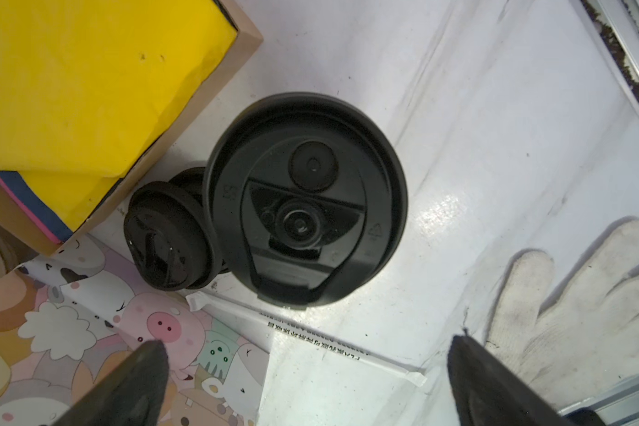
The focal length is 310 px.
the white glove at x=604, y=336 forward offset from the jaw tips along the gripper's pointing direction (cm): 10.9
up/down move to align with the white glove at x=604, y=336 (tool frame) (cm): down by 13.8
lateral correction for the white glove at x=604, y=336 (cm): right by 25.2
